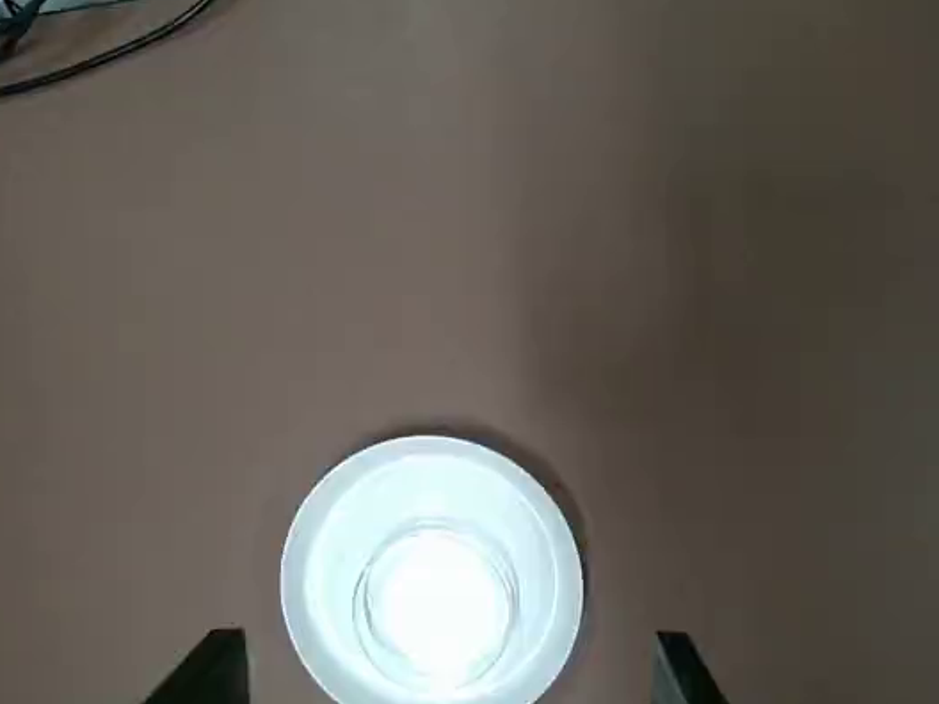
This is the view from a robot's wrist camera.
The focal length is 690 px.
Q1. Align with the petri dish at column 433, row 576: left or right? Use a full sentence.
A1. From the hand's current position, the petri dish at column 433, row 576 is to the left.

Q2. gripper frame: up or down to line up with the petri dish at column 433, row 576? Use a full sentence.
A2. In the gripper frame, the vertical direction toward the petri dish at column 433, row 576 is down.

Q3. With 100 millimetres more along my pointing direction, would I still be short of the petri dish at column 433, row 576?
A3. yes

